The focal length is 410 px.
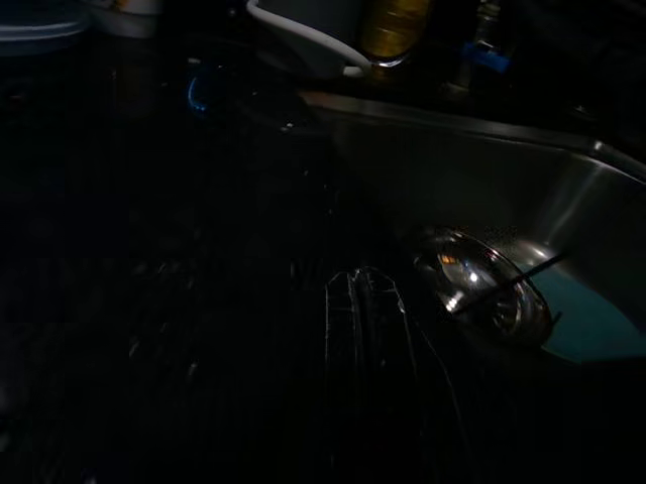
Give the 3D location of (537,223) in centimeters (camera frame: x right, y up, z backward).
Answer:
(31.3, 2.6, -61.0)

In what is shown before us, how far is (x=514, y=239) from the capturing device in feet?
2.002

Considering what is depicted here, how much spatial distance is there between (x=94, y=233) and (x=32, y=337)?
63mm

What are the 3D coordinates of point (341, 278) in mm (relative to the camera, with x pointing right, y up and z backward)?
(4, -9, -98)

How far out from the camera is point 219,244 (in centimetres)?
18.6

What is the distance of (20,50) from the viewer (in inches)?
12.61

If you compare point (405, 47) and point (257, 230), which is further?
point (405, 47)

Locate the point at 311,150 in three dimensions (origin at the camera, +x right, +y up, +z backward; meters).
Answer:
(-0.011, 0.063, -0.290)

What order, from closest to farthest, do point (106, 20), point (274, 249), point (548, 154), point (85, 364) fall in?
point (85, 364) → point (274, 249) → point (106, 20) → point (548, 154)

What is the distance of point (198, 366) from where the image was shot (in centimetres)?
13.7

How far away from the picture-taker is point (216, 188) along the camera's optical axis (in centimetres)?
22.6

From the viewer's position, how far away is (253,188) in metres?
0.234

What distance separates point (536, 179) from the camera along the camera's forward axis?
22.68 inches

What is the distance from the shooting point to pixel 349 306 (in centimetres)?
8.6

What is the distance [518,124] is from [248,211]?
0.454 m

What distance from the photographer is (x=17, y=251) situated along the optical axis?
15.8 cm

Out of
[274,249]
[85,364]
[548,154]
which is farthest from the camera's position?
[548,154]

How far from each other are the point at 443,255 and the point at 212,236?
34.9 cm

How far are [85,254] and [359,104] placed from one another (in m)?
0.376

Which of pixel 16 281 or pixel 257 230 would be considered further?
pixel 257 230

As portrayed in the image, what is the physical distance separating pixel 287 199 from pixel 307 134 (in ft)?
0.330

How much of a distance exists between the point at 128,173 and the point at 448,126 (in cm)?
40.5
